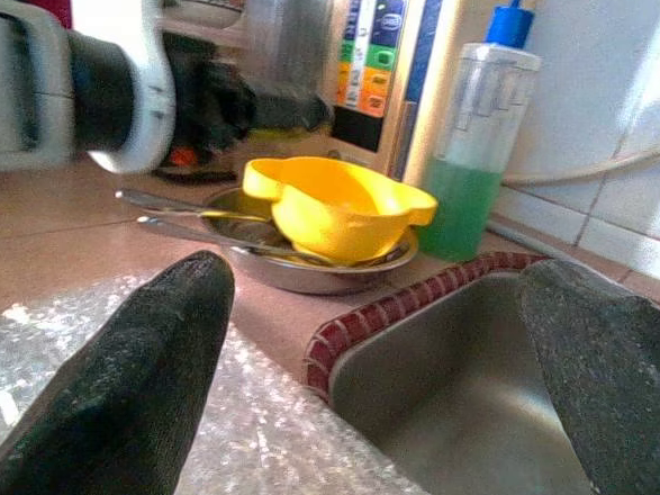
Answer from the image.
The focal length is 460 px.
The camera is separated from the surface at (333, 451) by 16.8 centimeters.
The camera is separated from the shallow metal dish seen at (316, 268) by 28.2 centimeters.
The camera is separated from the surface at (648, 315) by 6.9 centimeters.
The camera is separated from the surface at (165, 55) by 17.9 centimeters.
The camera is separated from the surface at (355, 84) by 42.8 centimeters.
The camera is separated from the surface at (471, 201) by 37.5 centimeters.
